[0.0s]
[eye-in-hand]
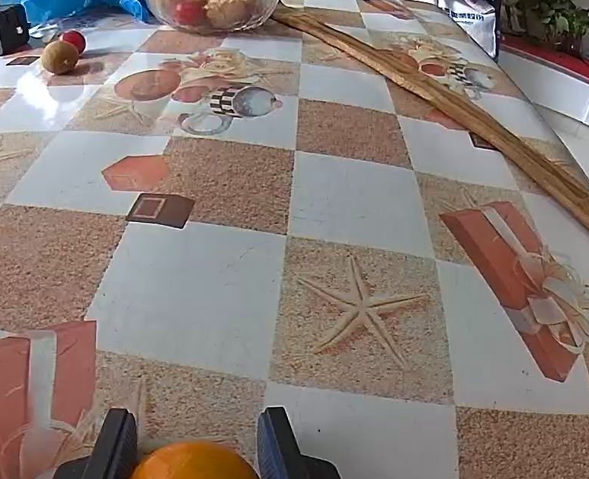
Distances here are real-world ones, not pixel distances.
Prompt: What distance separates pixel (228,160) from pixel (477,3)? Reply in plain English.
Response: Estimated: 155.9 centimeters.

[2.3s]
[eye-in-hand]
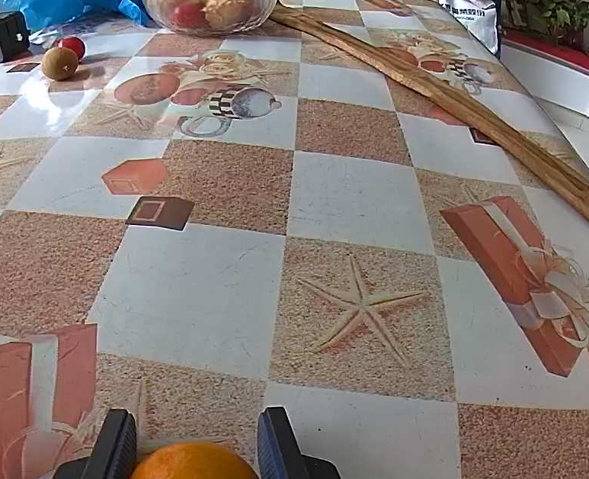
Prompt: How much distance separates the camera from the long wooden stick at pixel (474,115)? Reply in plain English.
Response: I'd estimate 27.4 centimeters.

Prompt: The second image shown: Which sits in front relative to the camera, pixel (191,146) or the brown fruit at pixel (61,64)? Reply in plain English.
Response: pixel (191,146)

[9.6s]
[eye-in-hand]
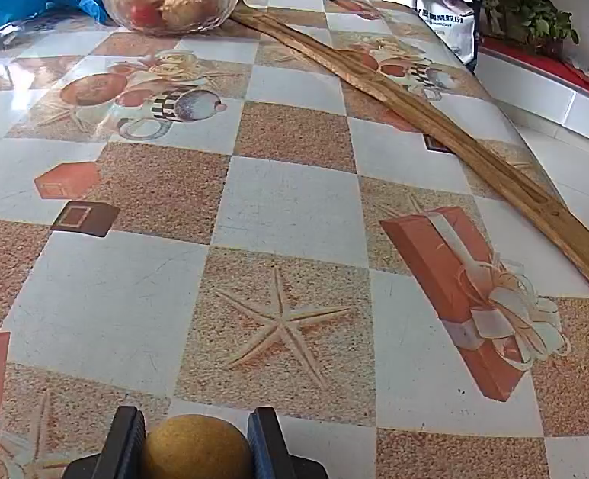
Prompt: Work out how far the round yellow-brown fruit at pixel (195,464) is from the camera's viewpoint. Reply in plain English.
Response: 9.0 centimeters.

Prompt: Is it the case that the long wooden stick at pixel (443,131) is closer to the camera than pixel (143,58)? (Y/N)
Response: Y

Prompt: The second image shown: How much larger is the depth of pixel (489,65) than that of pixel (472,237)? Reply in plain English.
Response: By about 17.9 centimeters.

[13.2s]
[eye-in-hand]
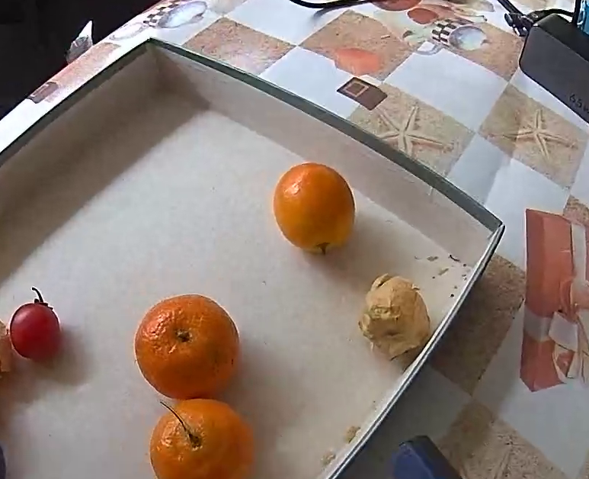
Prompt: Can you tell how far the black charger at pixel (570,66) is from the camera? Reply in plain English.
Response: 25.0 centimeters or so.

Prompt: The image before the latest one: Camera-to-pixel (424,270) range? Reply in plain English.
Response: Somewhere near 18.8 centimeters.

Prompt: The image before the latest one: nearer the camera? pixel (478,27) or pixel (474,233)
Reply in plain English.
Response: I'd say pixel (474,233).

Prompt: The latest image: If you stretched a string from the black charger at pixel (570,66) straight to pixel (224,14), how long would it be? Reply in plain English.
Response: About 23.9 centimeters.

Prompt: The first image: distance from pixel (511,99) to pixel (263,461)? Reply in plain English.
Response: Best guess: 34.1 centimeters.

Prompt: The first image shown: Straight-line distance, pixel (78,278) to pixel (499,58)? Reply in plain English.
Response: 188.0 centimeters

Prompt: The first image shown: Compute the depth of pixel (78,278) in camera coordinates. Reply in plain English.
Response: 15.7 centimeters or so.

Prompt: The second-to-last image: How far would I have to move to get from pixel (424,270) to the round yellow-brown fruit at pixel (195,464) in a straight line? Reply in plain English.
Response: The distance is about 12.8 centimeters.

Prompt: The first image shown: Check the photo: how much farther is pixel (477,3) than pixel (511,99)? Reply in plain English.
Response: 105.0 centimeters more distance.

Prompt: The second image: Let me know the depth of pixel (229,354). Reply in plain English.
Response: I'd say 14.3 centimeters.

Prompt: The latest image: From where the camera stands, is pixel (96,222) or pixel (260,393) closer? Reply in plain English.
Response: Pixel (260,393) is nearer the lens.

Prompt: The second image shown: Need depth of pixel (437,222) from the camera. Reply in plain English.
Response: Somewhere near 20.5 centimeters.

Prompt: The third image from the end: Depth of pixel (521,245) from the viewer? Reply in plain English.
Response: 20.1 centimeters or so.

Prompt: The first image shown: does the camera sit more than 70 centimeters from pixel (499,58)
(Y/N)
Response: Y

